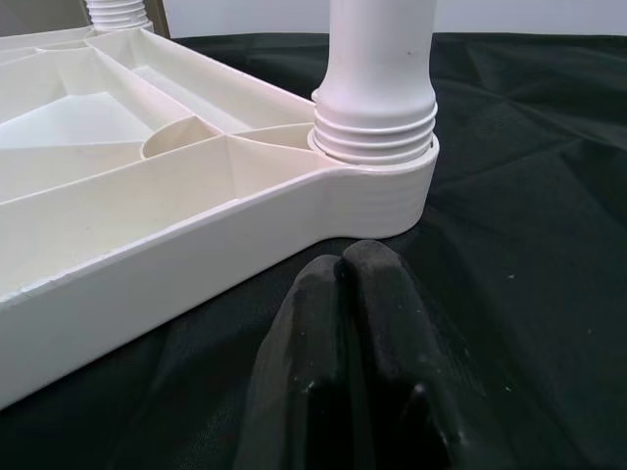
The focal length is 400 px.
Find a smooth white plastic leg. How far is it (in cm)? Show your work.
Pixel: (375, 97)
Opposite edges: (323, 82), (429, 82)
Span in the image = 429 - 323 = 106 px
Physical span ≈ 3.9 cm
Distance from the camera = focal length * physical span / span in the image = 400 * 3.9 / 106 = 14.7 cm
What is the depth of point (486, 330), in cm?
12.9
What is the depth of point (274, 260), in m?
0.153
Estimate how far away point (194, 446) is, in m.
0.105
